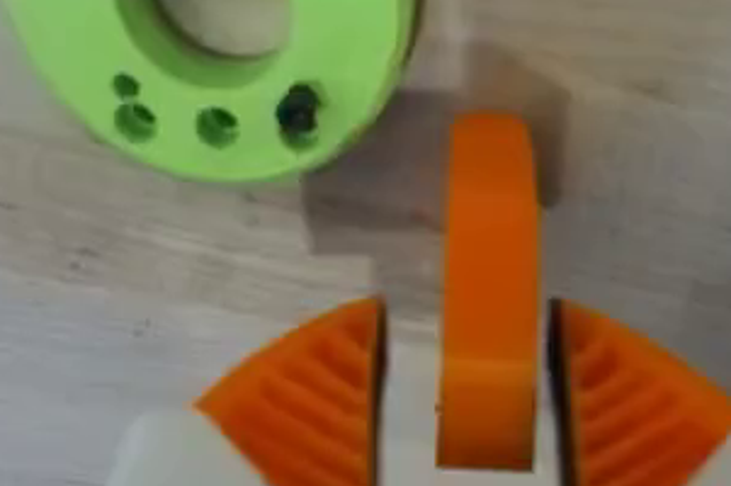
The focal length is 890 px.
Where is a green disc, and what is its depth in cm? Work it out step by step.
Position in the image: (219, 117)
Edges: (18, 26), (411, 26)
Size in pixels = 411 - 18 = 393 px
Physical size ≈ 8.7 cm
Distance from the camera = focal length · physical size / size in pixels = 890 · 8.7 / 393 = 19.7 cm
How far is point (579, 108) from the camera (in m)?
0.225
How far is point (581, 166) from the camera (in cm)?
23.4
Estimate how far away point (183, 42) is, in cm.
21.1
